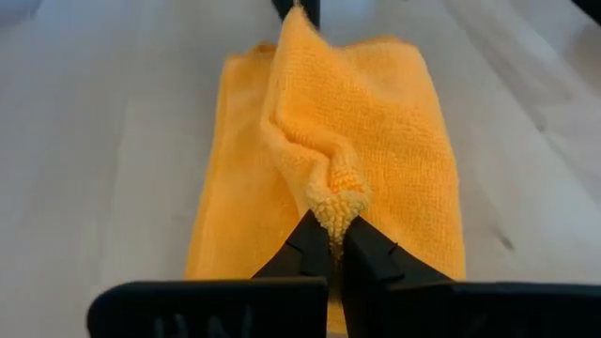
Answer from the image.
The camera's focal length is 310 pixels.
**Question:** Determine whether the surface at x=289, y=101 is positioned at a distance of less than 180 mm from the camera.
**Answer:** Yes

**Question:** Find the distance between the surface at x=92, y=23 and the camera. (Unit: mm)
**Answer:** Roughly 249 mm

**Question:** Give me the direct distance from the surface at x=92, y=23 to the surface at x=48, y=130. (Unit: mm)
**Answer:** Roughly 116 mm

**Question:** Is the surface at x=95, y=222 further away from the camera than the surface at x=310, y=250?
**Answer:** Yes

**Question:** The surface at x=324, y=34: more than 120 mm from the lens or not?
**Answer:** Yes

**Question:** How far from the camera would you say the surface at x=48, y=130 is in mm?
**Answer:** Roughly 188 mm

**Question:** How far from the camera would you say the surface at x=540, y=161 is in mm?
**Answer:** Roughly 158 mm

